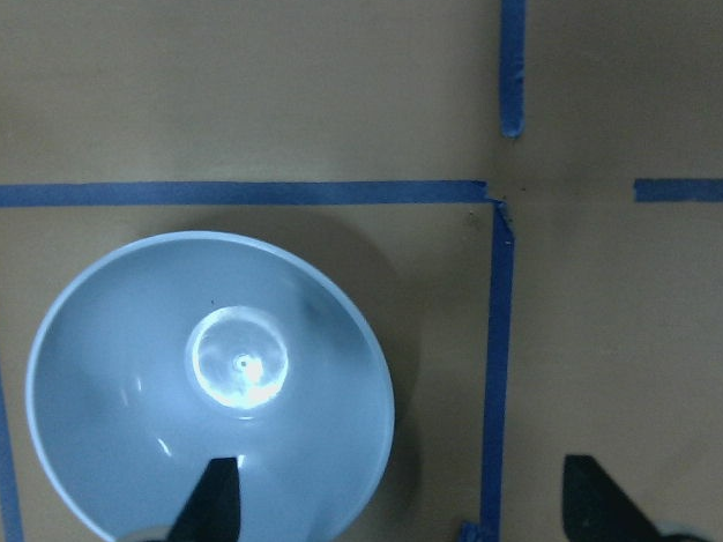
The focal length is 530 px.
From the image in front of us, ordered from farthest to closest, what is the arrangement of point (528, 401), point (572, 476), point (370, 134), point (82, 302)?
point (528, 401) → point (370, 134) → point (82, 302) → point (572, 476)

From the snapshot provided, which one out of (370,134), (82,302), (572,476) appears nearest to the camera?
(572,476)

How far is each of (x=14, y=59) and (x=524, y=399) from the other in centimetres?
26.6

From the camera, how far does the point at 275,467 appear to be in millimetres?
241

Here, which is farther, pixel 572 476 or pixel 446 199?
pixel 446 199

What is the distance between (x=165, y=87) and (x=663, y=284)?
230mm

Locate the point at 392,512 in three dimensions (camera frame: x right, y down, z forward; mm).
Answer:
(15, 118, 261)

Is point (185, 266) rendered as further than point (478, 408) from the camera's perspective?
No

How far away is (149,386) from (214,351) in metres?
0.032

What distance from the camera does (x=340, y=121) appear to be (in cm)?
22.3

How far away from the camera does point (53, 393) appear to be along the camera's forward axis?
209 mm

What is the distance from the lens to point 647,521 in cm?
11.2

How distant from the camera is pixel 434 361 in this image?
24.4 centimetres

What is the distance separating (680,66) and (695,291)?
0.315ft

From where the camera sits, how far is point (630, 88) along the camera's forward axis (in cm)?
21.8

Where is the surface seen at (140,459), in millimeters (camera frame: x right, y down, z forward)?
(-97, 82, 234)

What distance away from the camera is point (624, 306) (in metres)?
0.237

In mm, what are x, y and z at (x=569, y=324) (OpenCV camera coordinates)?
(93, 24, 239)

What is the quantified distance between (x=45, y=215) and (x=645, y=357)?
275mm

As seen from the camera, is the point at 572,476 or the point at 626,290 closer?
the point at 572,476

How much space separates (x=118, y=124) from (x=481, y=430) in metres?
0.211

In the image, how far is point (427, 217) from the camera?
0.231m

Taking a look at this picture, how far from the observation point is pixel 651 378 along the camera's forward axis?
0.798 feet
